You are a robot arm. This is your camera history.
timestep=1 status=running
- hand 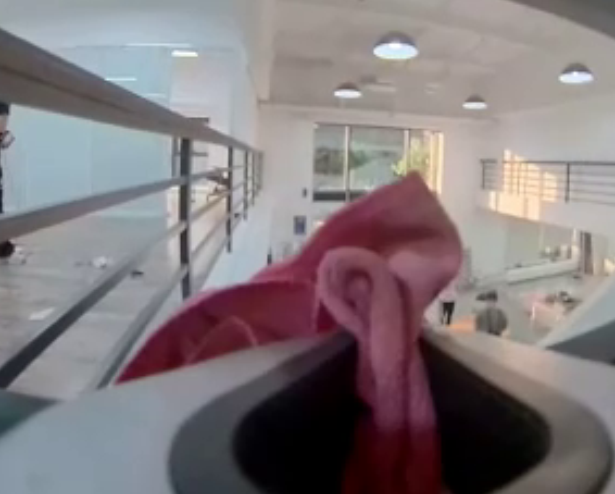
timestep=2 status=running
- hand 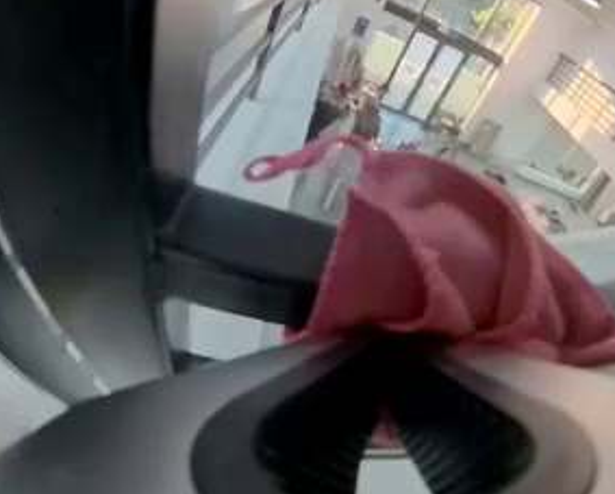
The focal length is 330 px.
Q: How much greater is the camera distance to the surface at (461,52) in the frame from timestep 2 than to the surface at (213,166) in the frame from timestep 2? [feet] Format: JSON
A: {"result_ft": 16.4}
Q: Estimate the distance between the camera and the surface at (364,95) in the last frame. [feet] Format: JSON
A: {"result_ft": 22.6}
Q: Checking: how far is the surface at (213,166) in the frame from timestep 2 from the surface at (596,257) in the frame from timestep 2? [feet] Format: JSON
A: {"result_ft": 9.9}
